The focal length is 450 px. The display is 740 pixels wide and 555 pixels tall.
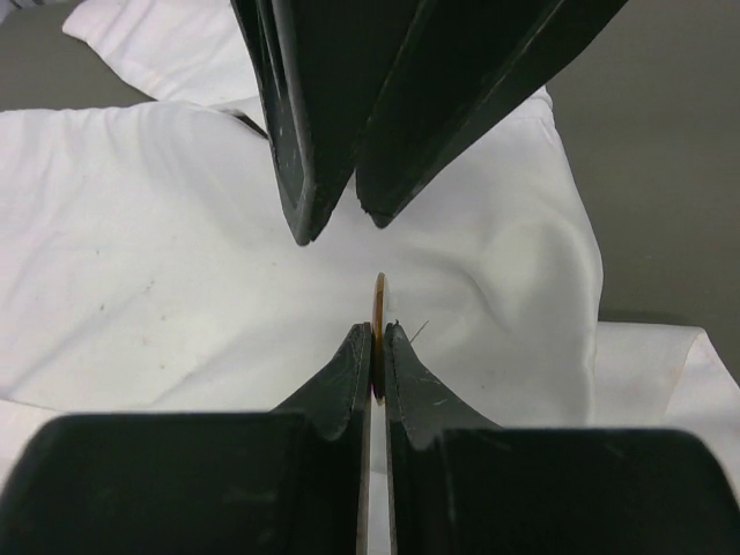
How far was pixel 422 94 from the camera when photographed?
9.8cm

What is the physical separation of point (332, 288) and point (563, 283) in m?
0.103

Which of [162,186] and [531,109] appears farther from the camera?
[162,186]

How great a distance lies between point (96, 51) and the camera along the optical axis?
0.374 metres

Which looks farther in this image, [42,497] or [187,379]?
[187,379]

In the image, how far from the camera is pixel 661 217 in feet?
0.625

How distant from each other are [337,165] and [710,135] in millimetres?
193

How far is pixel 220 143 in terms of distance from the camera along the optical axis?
9.42 inches

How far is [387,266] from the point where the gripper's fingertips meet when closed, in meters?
0.069

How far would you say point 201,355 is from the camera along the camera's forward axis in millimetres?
224

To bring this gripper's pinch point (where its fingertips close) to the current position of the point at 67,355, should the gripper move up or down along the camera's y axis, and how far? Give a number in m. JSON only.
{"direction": "down", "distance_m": 0.024}

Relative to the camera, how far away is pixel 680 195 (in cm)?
19.2

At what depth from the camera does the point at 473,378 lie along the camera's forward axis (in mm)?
184

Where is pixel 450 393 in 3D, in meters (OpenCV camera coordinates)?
(0.015, 0.023, 0.091)

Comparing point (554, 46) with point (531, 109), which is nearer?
point (554, 46)

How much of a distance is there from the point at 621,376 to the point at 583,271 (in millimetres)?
42

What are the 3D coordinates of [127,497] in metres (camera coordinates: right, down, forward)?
(-0.017, 0.015, 0.030)

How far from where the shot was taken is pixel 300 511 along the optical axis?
0.035 m

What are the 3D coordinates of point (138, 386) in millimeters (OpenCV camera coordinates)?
(-121, 55, 228)

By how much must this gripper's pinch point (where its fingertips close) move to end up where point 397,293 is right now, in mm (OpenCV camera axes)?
(9, -12, 58)

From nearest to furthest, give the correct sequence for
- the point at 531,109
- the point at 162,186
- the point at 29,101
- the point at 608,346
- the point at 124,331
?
the point at 608,346 → the point at 531,109 → the point at 124,331 → the point at 162,186 → the point at 29,101

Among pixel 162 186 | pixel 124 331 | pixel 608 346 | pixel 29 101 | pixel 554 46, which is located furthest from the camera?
pixel 29 101

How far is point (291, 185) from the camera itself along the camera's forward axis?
10.6cm

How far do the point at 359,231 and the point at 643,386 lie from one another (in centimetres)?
13.8

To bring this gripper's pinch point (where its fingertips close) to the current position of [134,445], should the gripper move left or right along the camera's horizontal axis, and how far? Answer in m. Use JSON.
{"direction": "left", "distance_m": 0.019}

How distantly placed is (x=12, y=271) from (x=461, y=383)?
0.298 m

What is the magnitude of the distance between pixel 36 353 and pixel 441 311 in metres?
0.234
